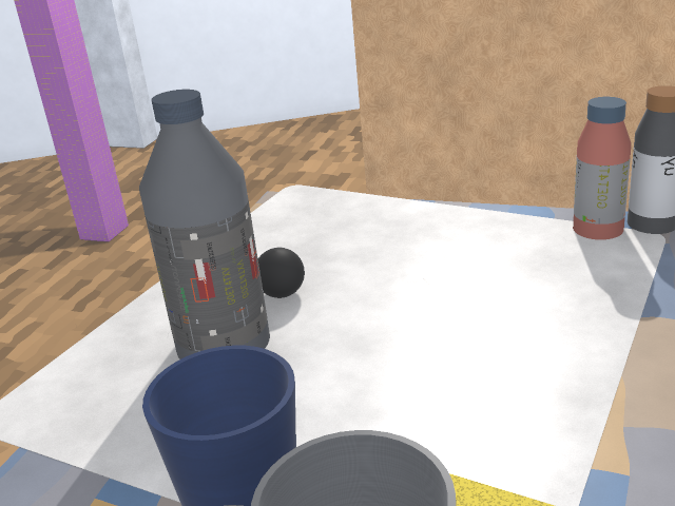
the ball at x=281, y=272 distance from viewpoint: 61 cm
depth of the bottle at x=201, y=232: 51 cm
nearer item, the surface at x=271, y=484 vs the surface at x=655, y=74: the surface at x=271, y=484
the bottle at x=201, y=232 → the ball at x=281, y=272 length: 11 cm
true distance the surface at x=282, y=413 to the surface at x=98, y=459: 19 cm
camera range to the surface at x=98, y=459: 49 cm
